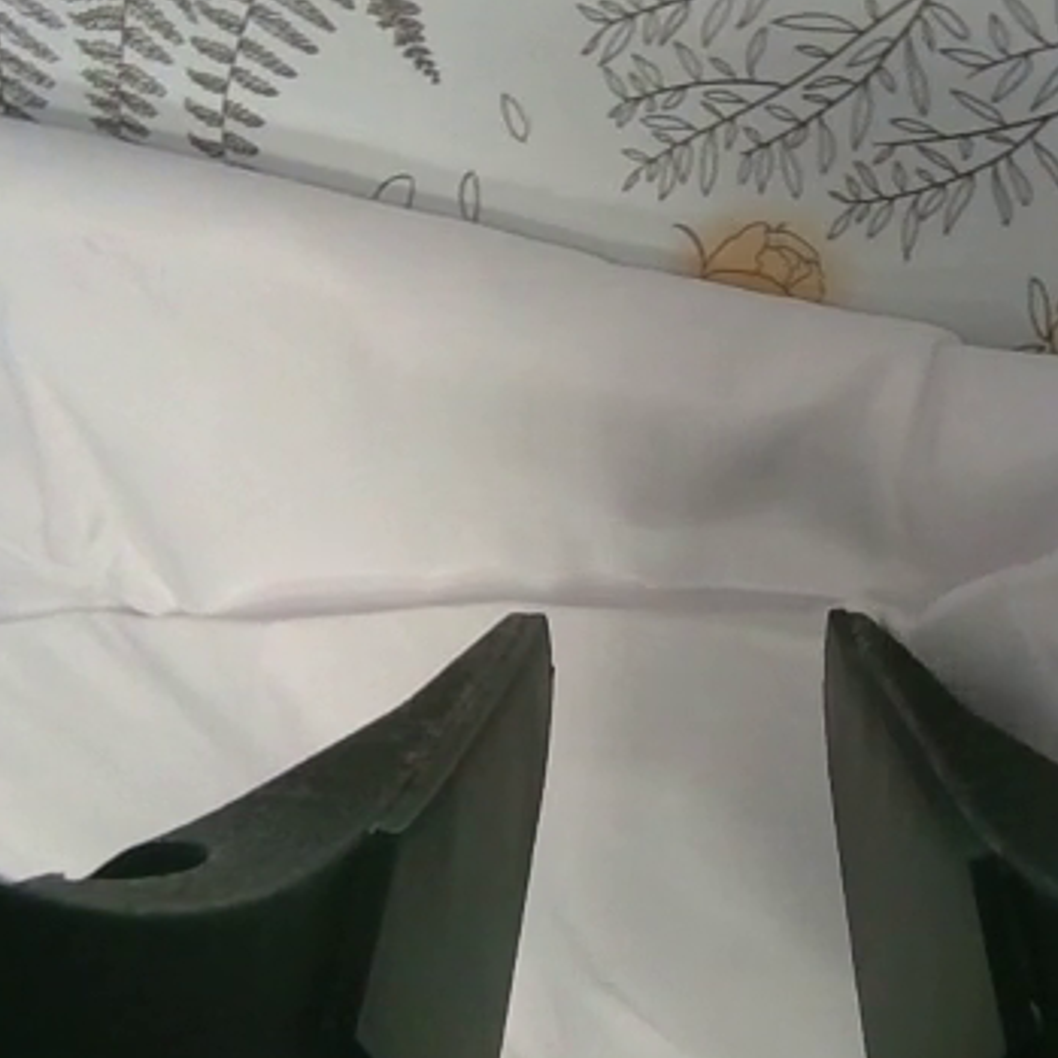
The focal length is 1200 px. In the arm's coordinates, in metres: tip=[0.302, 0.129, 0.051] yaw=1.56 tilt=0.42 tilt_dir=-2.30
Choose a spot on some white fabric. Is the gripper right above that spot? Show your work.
White fabric: at (137, 465)
Going straight down, the gripper lands at: (736, 539)
Error right in the image ≈ -0.106 m
Error up in the image ≈ -0.009 m (measured parallel to the ground, though from here the point appears above the landing spot)
Image right, in the arm's axes = (cos(yaw), sin(yaw)) = (cos(1.56), sin(1.56)) = (0.011, 1.000)
Image up, in the arm's axes = (-sin(yaw), cos(yaw)) = (-1.000, 0.011)
Move = error right × image right + error up × image up = -0.106 × (0.011, 1.000) + (-0.009) × (-1.000, 0.011) = (0.008, -0.106) m
Goal = tip + move = (0.302, 0.129) + (0.008, -0.106) = (0.310, 0.023) m
Length of the move = √(0.008² + (-0.106)²) = 0.106 m
Lined up (within 0.02 m)? 0.106 ≥ 0.02, so no
